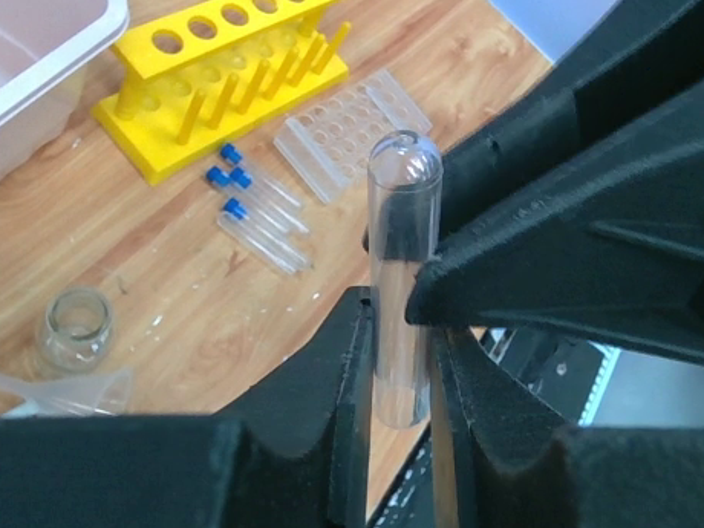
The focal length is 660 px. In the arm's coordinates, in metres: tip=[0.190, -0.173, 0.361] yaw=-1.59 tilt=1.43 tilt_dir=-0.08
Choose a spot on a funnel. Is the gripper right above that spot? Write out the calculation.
Funnel: at (84, 394)
Going straight down, the gripper lands at: (401, 306)
Offset right in the image ≈ -0.062 m
Offset up in the image ≈ 0.053 m, ignoring height (the point only appears below the landing spot because of the viewpoint)
Image right, in the arm's axes = (cos(yaw), sin(yaw)) = (cos(-1.59), sin(-1.59)) = (-0.019, -1.000)
Image up, in the arm's axes = (-sin(yaw), cos(yaw)) = (1.000, -0.019)
Move = offset right × image right + offset up × image up = -0.062 × (-0.019, -1.000) + 0.053 × (1.000, -0.019) = (0.054, 0.061) m
Target = tip + move = (0.190, -0.173) + (0.054, 0.061) = (0.244, -0.112) m
Distance to move = √(0.054² + 0.061²) = 0.081 m
Lined up (within 0.02 m)? 0.081 ≥ 0.02, so no
